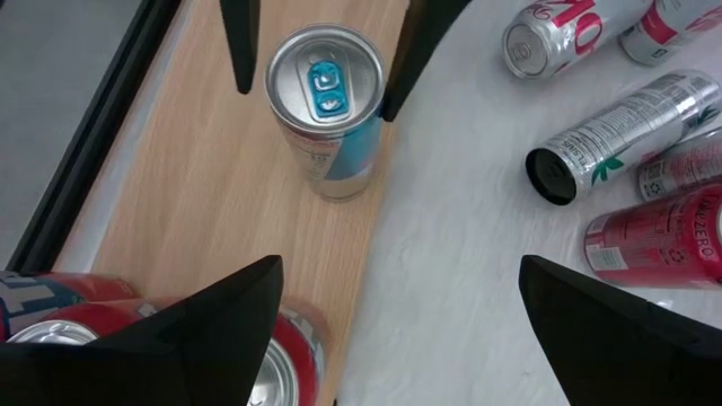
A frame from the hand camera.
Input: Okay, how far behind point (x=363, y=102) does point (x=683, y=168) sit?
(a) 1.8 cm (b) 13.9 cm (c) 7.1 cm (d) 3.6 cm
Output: (b)
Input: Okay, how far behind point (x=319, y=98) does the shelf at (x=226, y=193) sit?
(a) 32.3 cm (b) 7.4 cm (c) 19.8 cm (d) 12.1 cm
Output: (d)
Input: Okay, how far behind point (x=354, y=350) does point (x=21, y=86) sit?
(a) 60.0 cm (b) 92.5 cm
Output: (b)
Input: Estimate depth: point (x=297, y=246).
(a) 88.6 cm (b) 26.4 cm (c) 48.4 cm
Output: (b)
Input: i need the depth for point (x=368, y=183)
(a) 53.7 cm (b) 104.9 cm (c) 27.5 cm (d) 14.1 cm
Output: (c)
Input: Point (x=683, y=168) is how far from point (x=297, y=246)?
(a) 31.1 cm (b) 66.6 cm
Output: (a)
